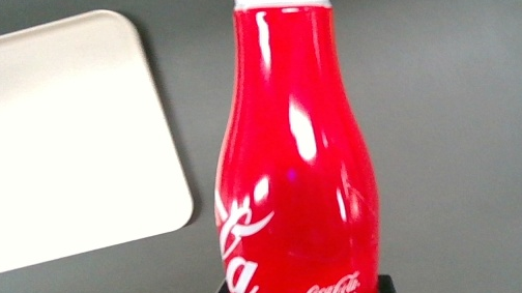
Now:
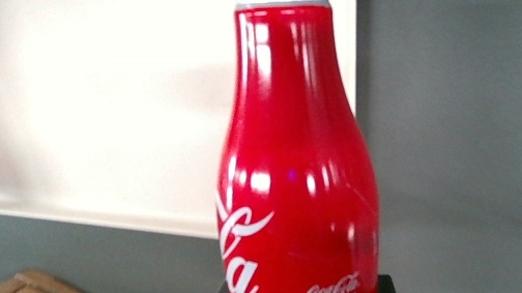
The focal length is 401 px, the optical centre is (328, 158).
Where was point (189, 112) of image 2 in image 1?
[80, 173]
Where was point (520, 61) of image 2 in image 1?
hidden
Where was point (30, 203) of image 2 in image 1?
out of view
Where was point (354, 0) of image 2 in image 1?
[155, 90]
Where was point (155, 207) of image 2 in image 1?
[72, 240]
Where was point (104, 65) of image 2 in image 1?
[21, 160]
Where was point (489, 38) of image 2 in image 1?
[226, 92]
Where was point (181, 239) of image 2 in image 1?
[94, 257]
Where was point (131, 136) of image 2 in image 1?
[47, 198]
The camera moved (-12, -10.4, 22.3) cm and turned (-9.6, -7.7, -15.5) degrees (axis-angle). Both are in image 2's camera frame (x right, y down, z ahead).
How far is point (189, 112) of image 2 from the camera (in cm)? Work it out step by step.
Match in image 1: (80, 173)
Lens distortion: small
With the camera's turn undone = (80, 173) rotated by (9.6, 7.7, 15.5) degrees = (158, 51)
Shift in y = 51 - 112 = -61 px
Pixels from centre = 51 - 158 = -107 px
Depth = (focal length × move down - pixels from centre × move ahead) / shift = (401 × (-10.4) - (-107) × 22.3) / (-61) = (-4170.4 - (-2386.1)) / (-61) = -1784.3 / (-61) = 29.3 cm
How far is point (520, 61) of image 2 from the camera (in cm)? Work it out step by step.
Match in image 1: hidden, so can't triangulate
Depth by eye ≈ 24.0 cm
